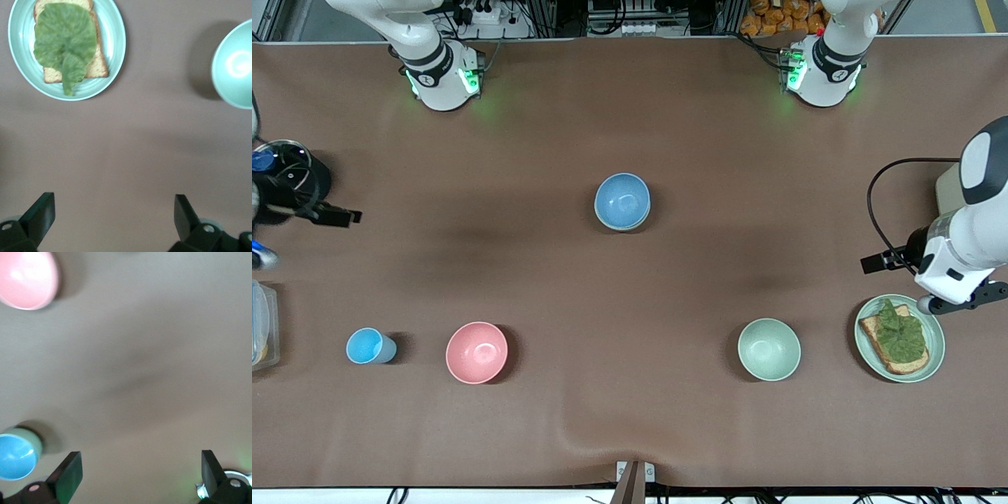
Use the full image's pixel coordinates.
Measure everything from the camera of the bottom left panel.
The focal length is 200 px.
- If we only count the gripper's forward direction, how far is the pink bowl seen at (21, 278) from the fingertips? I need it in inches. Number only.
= 10.3
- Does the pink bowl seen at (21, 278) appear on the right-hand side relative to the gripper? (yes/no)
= No.
